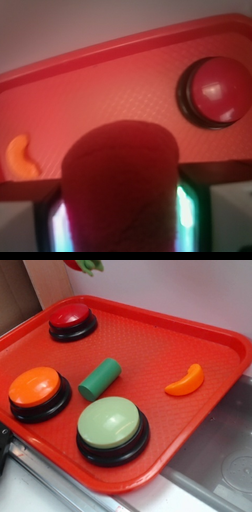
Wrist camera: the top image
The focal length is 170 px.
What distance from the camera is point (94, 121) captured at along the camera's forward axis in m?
0.225

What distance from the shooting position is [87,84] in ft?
0.737

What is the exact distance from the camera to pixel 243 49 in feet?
0.719

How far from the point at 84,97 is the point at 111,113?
0.040 meters

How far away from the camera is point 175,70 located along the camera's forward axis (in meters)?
0.221

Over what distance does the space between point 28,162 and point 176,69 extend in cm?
23.0

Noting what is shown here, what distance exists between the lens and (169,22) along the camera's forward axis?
202mm

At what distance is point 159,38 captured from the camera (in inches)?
8.25

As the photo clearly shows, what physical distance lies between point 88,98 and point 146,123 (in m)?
0.083

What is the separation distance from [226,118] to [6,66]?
0.889 feet

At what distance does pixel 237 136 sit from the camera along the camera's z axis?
22.3 centimetres

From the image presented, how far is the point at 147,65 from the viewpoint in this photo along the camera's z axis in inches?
8.76

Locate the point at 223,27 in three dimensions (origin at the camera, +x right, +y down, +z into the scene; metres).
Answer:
(0.123, -0.123, 0.209)

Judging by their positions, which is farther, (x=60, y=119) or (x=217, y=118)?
(x=60, y=119)

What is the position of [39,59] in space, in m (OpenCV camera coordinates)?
(-0.111, -0.085, 0.215)

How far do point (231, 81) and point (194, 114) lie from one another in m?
0.050

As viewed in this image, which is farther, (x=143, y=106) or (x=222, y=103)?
(x=143, y=106)

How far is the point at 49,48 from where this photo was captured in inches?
7.85

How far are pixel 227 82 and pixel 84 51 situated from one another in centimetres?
16.8

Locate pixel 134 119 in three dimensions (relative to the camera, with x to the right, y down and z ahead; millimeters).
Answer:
(11, -8, 224)
